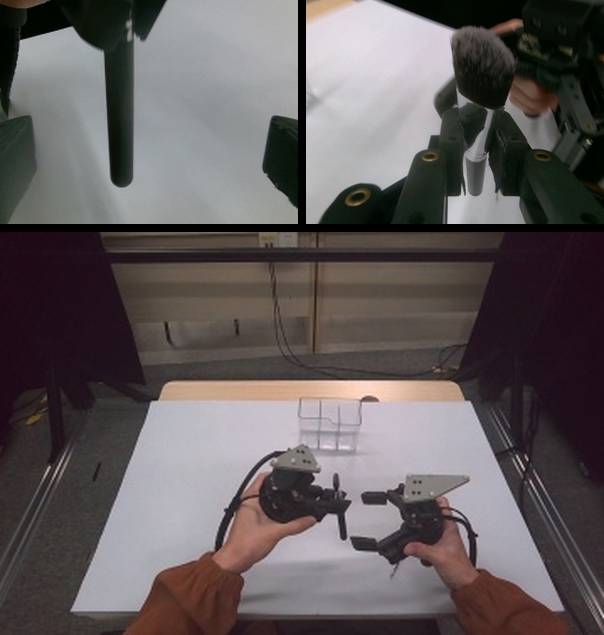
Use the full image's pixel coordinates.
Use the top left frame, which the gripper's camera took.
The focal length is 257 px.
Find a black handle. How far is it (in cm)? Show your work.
Pixel: (120, 114)
Edges: (107, 112), (133, 112)
Size in the image = 133 - 107 = 26 px
Actual size ~ 1.1 cm
Depth = focal length * actual size / size in the image = 257 * 1.1 / 26 = 10.9 cm
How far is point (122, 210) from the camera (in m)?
0.196
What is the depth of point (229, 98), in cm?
27.1
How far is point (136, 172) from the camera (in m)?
0.220
